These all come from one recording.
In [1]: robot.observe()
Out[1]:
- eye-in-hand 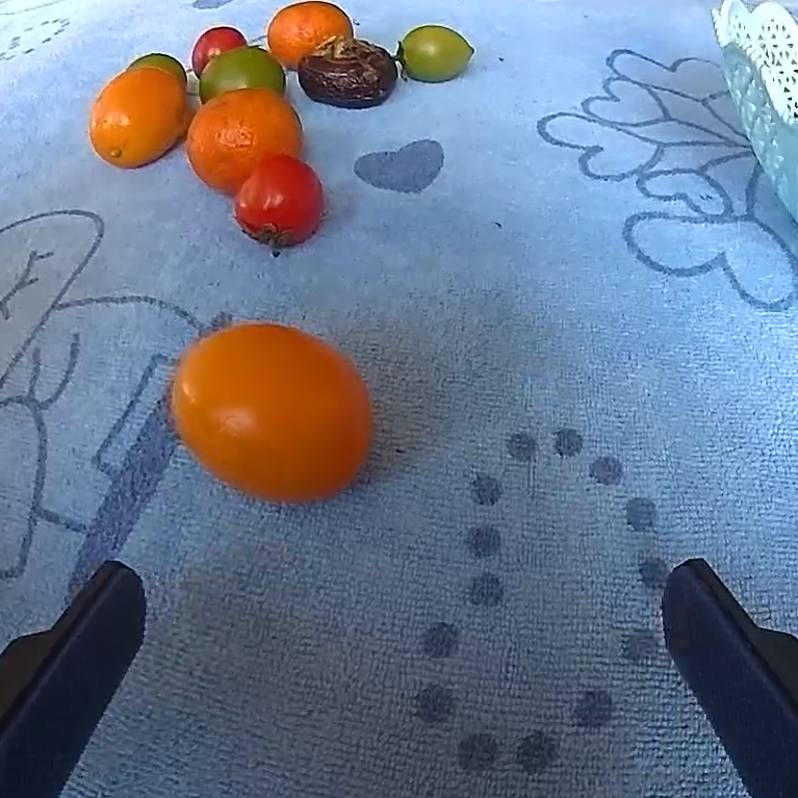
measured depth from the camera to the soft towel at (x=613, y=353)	16 centimetres
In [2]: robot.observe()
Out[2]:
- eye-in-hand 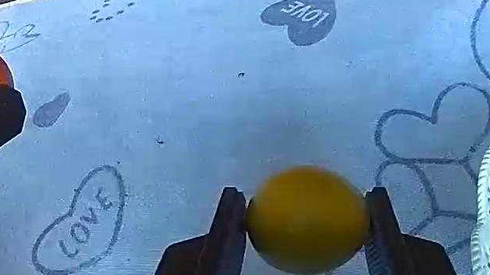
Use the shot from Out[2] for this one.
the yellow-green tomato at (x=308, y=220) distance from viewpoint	11 centimetres
